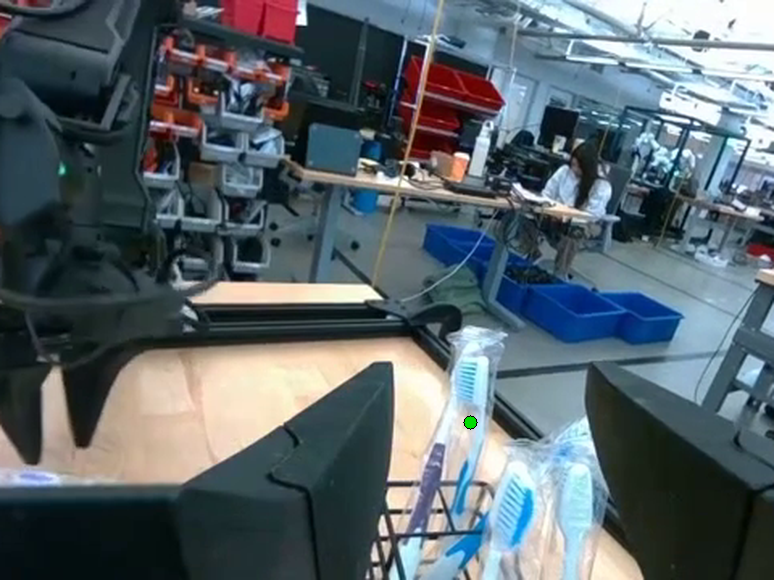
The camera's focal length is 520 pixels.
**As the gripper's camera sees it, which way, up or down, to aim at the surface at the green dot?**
down

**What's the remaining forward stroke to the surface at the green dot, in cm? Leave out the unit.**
15.0

